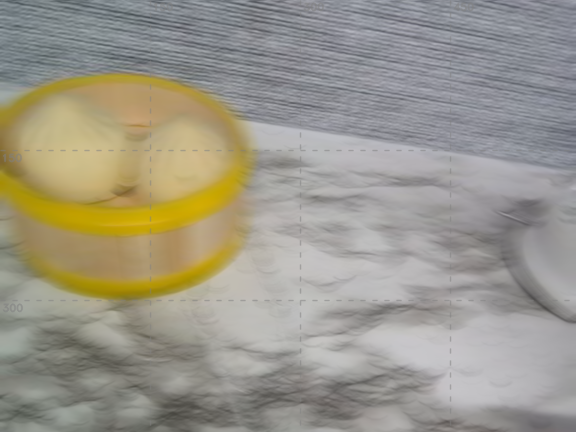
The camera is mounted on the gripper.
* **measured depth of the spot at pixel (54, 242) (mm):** 260
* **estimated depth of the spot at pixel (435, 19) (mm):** 469
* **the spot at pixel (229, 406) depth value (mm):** 237
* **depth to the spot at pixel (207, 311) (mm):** 285
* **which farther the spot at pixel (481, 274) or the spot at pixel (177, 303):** spot at pixel (481, 274)
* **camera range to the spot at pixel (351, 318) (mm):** 296
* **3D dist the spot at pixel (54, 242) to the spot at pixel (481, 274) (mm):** 309
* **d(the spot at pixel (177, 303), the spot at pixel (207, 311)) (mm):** 21
